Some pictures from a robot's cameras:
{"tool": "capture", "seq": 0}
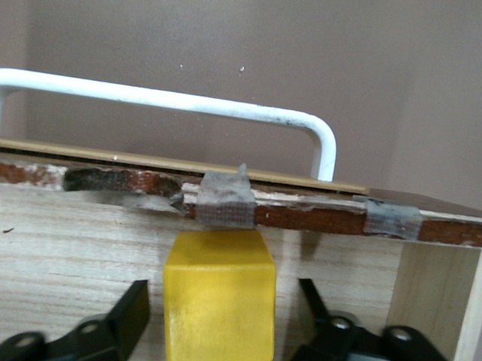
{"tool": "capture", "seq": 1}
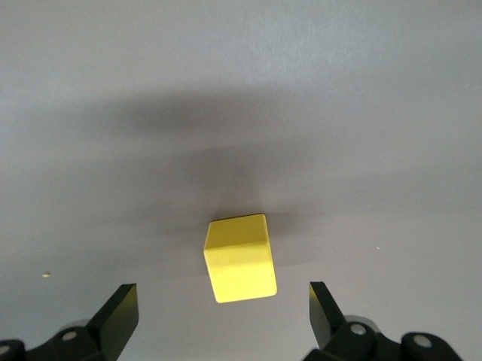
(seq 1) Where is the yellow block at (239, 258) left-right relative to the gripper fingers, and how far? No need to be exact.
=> Right: 9 millimeters
